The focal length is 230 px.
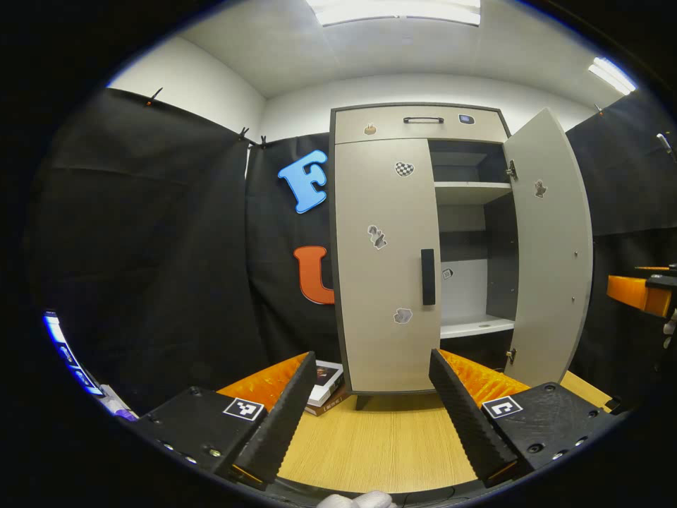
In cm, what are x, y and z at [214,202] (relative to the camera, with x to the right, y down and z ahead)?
(-54.9, -25.2, 86.0)

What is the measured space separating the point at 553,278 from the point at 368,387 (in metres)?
0.586

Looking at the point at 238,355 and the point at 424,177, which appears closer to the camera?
the point at 424,177

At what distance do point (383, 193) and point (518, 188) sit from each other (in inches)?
13.85

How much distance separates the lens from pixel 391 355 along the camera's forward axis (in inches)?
20.80

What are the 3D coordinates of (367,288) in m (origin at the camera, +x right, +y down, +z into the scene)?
(0.067, 0.095, 0.528)

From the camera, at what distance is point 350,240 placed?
1.738ft

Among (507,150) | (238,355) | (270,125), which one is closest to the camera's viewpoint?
(507,150)

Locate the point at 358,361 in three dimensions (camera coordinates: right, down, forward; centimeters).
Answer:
(4.4, 33.0, 54.7)

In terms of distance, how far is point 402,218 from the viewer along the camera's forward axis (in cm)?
50.8

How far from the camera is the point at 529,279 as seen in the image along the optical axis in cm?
39.6

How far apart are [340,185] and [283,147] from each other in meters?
0.764

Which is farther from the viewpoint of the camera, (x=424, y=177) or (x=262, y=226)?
(x=262, y=226)

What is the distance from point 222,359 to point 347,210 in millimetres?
867

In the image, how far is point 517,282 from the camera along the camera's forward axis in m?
0.467

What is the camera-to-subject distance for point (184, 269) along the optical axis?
2.363 ft

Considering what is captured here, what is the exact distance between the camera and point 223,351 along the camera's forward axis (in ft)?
2.646

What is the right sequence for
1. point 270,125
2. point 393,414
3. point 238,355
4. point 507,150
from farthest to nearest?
point 270,125
point 238,355
point 393,414
point 507,150

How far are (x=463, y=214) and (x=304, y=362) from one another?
784 millimetres

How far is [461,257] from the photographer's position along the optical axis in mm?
718

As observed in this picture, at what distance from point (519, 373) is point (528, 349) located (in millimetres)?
99

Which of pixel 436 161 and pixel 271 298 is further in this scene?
pixel 271 298

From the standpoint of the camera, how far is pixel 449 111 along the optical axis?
0.471 metres
